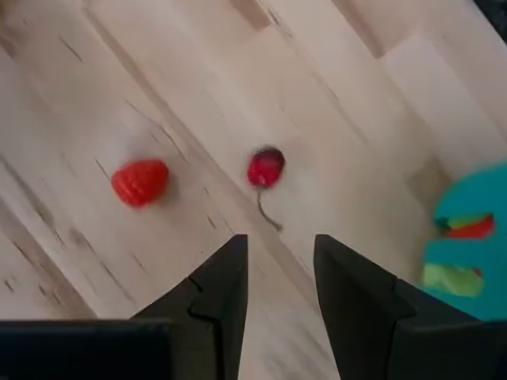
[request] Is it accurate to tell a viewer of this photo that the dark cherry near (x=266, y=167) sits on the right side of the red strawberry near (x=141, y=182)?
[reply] yes
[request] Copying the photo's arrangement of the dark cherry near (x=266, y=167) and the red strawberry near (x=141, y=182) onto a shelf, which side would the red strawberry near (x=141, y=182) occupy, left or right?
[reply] left
